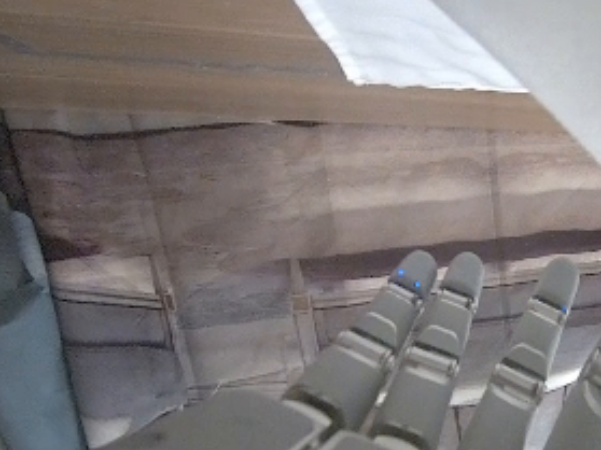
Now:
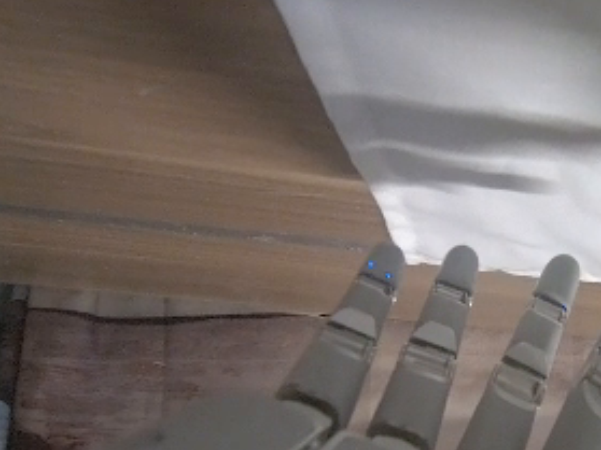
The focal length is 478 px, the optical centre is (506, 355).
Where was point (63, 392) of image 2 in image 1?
[70, 203]
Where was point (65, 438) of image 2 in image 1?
[85, 241]
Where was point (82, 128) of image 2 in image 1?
[176, 16]
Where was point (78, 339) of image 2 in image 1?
[67, 155]
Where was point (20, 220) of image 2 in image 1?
[66, 61]
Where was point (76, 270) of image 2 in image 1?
[70, 93]
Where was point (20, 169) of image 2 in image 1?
[106, 33]
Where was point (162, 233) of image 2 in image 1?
[177, 67]
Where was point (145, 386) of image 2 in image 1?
[134, 194]
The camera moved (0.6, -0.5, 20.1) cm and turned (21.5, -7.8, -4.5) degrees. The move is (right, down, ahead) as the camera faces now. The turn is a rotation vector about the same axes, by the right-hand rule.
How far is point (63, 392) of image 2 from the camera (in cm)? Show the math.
Match in image 1: (70, 203)
Lens distortion: small, but non-square pixels can throw off triangulation
Depth ≈ 49.4 cm
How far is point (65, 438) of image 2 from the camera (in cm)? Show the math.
Match in image 1: (85, 241)
Lens distortion: small, but non-square pixels can throw off triangulation
Depth ≈ 49.4 cm
